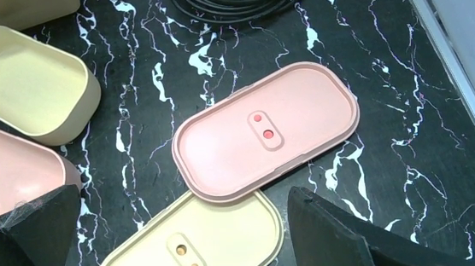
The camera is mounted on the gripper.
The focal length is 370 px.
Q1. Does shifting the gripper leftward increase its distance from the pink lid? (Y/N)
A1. Y

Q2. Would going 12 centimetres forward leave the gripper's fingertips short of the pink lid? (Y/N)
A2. Y

